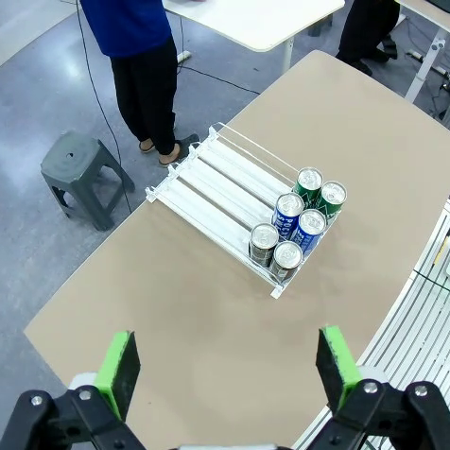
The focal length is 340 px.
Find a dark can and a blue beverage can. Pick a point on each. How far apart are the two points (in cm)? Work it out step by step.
Dark can: at (263, 235), depth ≈ 61.5 cm
Blue beverage can: at (290, 205), depth ≈ 61.8 cm
Offset in the image plane ≈ 7.6 cm
Depth offset = 61.8 - 61.5 = 0.3 cm
Distance = √(offset in the image plane² + depth offset²) = √(7.6² + 0.3²) = 7.6 cm
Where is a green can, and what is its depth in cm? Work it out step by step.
Position in the image: (309, 180)
Opposite edges: (296, 183), (319, 191)
Size in pixels = √((319 - 296)² + (191 - 183)²) = 24 px
Actual size ≈ 4.7 cm
Depth = focal length · actual size / size in pixels = 340 · 4.7 / 24 = 66.6 cm
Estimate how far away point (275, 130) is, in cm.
86.0
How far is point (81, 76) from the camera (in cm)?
223.2
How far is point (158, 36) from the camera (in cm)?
108.5
